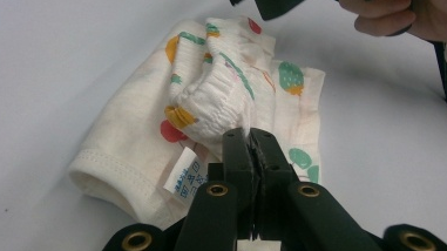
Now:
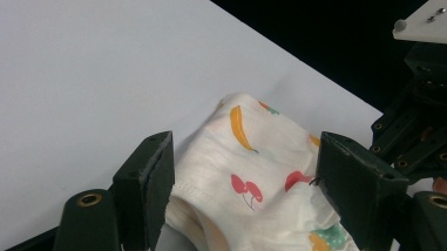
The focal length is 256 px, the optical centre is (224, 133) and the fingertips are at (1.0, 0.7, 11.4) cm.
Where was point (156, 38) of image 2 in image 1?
out of view
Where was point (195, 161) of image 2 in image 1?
[107, 119]
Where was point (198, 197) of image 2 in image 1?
[105, 166]
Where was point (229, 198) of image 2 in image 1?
[154, 155]
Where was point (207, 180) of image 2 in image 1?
[120, 139]
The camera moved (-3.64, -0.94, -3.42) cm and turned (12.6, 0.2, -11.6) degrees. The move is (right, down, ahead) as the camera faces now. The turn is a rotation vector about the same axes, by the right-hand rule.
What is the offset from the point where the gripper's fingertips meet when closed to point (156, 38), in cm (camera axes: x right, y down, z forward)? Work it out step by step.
Same point in image 1: out of view, so can't triangulate
Estimated depth ≈ 28.7 cm
Right of the camera ≈ -7.6 cm
Down from the camera ≈ -10.8 cm
Offset = (right, down, depth) - fingertips = (-7.6, -10.8, 28.7) - (1.0, 0.7, 11.4) = (-8.6, -11.5, 17.3) cm
Would closing now pinch that exact spot? no
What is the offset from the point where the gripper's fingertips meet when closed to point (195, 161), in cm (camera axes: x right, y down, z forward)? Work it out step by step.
Same point in image 1: (107, 119)
Lens distortion: small
With the camera's turn undone = (107, 119) rotated by (-12.6, -0.2, 11.6) degrees = (105, 152)
Disparity in x = 105 - 195 = -90 px
Pixels from centre = 105 - 224 = -119 px
Depth = (focal length * move right - pixels from centre * move ahead) / disparity = (256 * (-3.64) - (-119) * (-3.42)) / (-90) = (-931.84 - 406.98) / (-90) = -1338.82 / (-90) = 14.9 cm
Right of the camera = (x - centre x) * depth / focal length = (195 - 224) * 14.9 / 256 = -1.7 cm
Down from the camera = (y - centre y) * depth / focal length = (161 - 133) * 14.9 / 256 = 1.6 cm
Offset = (right, down, depth) - fingertips = (-1.7, 1.6, 14.9) - (1.0, 0.7, 11.4) = (-2.7, 0.9, 3.5) cm
Would closing now pinch that exact spot? no
